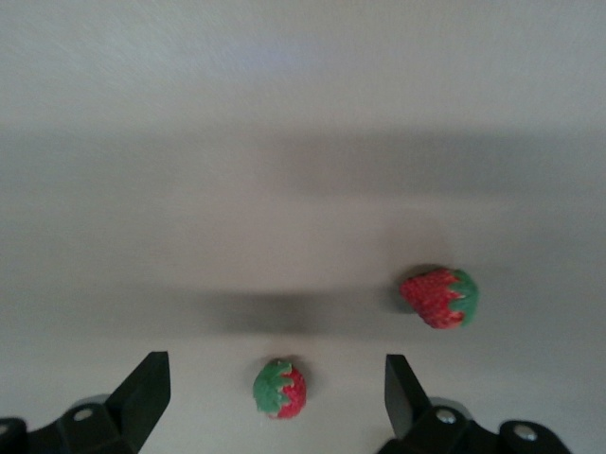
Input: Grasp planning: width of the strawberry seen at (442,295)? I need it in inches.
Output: 1.2 inches
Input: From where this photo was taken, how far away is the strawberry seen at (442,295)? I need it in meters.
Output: 0.178 meters
